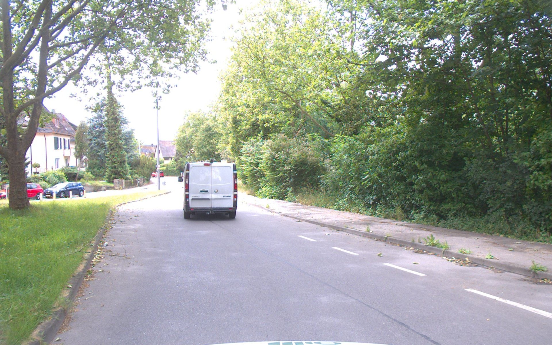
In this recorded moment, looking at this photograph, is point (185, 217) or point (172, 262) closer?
point (172, 262)

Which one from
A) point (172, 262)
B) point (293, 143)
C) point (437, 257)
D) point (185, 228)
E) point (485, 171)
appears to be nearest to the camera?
point (172, 262)

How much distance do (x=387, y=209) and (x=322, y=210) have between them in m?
3.54

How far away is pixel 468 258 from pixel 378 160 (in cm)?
833

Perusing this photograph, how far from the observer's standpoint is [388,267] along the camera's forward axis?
7.83 metres

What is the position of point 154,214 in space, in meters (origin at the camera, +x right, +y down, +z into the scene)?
(-4.90, 1.65, 18.07)

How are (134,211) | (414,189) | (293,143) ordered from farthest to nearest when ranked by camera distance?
1. (293,143)
2. (134,211)
3. (414,189)

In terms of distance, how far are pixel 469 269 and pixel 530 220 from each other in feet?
11.6

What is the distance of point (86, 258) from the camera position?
749 cm

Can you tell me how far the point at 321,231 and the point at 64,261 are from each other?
767 centimetres

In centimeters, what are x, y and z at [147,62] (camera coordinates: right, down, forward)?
(-539, -416, 1888)

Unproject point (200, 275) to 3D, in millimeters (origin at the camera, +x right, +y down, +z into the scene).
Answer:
(-1247, 1565, 7230)

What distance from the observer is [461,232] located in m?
10.9

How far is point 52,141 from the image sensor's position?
6286 centimetres

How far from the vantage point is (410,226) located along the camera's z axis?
12331 mm

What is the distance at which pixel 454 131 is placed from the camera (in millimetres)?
13051

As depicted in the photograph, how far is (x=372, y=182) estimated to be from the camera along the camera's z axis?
54.4 ft

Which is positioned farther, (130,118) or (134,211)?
(130,118)

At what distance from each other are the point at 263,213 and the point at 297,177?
21.4ft

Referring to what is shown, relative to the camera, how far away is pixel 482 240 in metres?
9.60

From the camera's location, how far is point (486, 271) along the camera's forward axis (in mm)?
7441

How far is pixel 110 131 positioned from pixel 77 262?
63676 millimetres

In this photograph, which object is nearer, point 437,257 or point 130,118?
point 437,257
